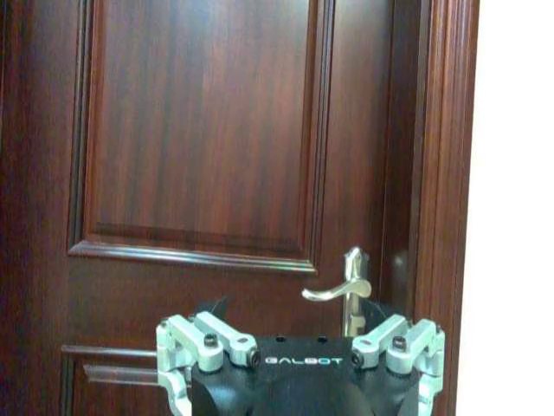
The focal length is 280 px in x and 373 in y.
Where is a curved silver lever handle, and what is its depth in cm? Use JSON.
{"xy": [358, 286], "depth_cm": 49.8}
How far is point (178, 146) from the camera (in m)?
0.51
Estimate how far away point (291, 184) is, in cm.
51.3
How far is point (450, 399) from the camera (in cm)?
40.0
